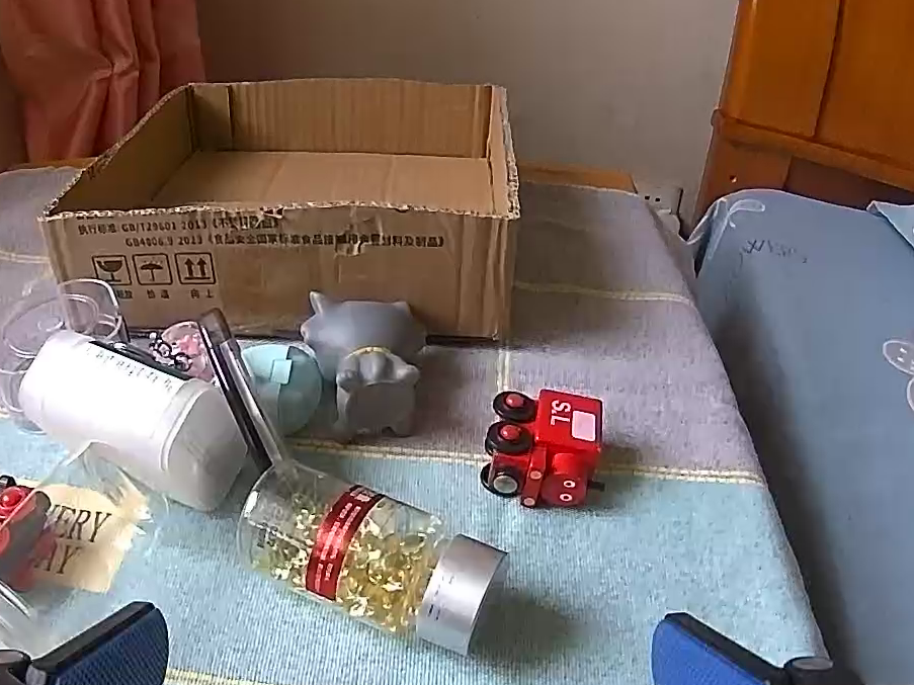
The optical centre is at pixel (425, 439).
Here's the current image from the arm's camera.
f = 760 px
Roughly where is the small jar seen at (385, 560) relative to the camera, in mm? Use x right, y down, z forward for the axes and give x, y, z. (-9, 40, 255)
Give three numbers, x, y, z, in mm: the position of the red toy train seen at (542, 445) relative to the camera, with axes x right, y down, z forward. (55, 2, 317)
